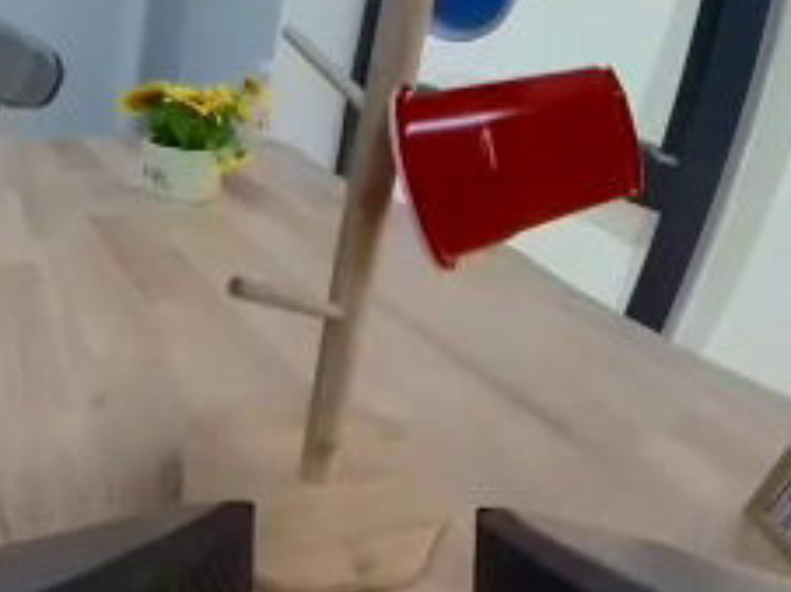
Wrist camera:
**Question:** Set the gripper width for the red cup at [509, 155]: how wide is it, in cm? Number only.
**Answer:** 5.2

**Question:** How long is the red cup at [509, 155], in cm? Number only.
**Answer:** 7.7

